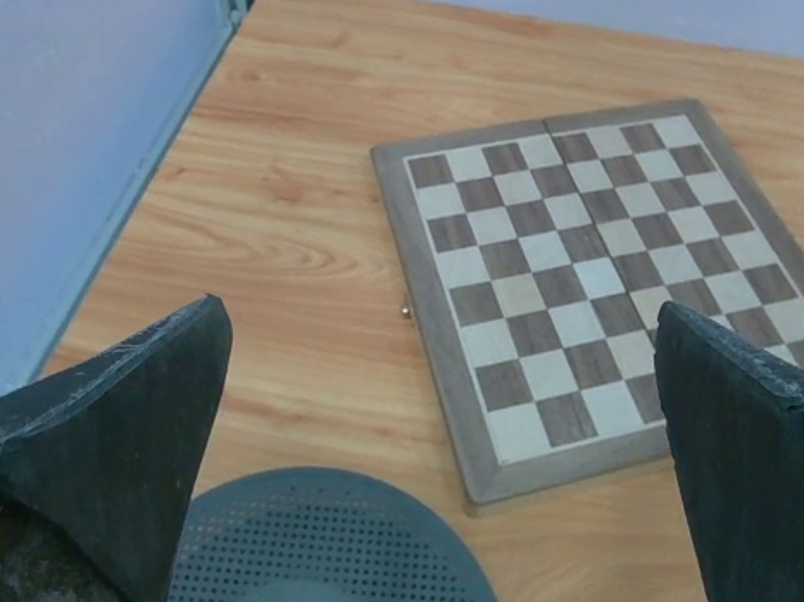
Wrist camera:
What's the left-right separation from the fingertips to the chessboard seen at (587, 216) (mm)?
right 104
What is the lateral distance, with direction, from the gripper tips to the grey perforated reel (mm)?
left 60
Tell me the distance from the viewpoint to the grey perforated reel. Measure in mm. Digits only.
355
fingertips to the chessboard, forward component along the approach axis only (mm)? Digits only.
274
